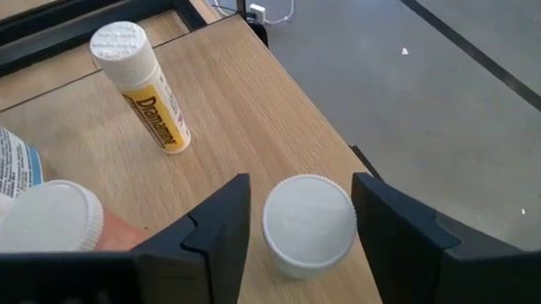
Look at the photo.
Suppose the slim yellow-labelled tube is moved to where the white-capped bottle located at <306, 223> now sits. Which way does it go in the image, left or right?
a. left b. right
b
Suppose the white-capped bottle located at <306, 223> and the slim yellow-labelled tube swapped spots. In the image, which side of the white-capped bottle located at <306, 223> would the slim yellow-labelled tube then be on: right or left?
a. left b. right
b
